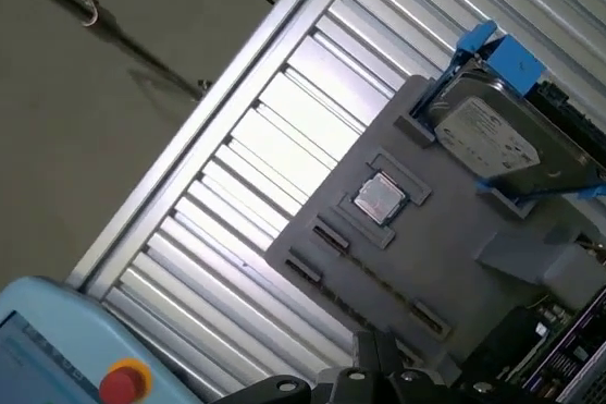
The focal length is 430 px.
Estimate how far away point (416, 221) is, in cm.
36.8
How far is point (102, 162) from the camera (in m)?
1.152
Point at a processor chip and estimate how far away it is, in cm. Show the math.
Position in the image: (380, 198)
Endpoints: (363, 184), (396, 212)
Span in the image = √((396 - 363)² + (212 - 184)²) = 43 px
Physical span ≈ 3.5 cm
Depth = focal length × physical span / span in the image = 430 × 3.5 / 43 = 35.0 cm
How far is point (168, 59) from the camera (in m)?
1.126
